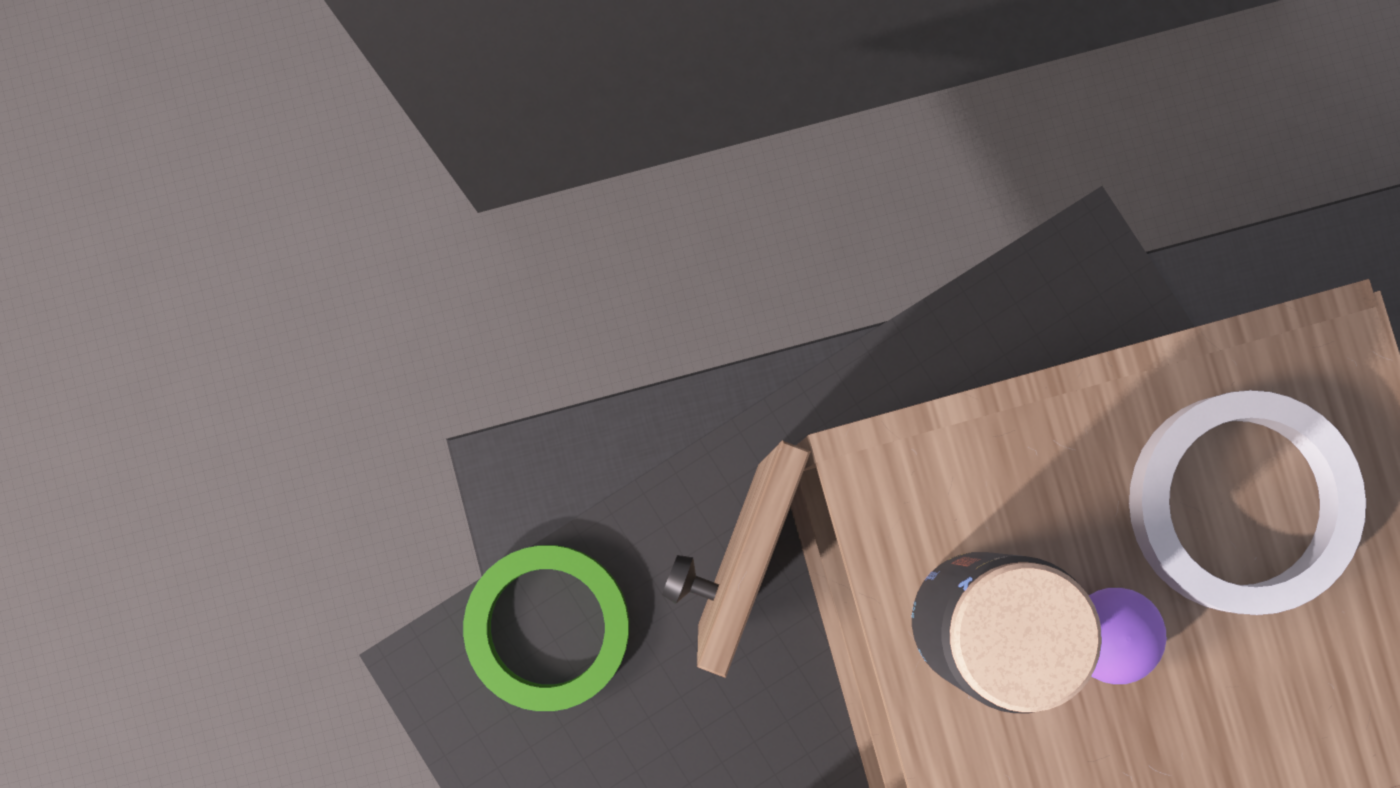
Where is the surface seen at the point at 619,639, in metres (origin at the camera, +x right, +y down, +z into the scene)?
(-0.052, 0.157, 1.155)

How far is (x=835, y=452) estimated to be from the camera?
0.835m

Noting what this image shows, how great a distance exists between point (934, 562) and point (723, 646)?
0.343 feet

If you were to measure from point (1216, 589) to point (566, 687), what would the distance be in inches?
18.88

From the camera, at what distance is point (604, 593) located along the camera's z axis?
3.797 feet

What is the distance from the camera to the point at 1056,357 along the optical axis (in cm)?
119.2

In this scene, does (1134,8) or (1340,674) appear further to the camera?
(1134,8)

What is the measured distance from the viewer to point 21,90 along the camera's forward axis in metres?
2.115

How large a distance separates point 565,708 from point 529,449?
17.1 cm

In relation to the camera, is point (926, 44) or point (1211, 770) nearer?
point (1211, 770)

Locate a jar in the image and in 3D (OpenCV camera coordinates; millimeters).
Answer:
(1007,630), at (119, 92, 701)

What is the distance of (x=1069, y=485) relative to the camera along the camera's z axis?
0.834m

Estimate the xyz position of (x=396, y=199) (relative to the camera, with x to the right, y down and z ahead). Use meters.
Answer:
(-0.354, -0.227, 2.106)

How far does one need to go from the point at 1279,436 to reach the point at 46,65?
5.566 feet

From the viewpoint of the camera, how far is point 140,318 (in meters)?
2.096

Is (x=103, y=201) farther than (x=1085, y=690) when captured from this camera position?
Yes

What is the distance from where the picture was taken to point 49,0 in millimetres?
2123

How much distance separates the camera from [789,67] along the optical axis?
1.802 m
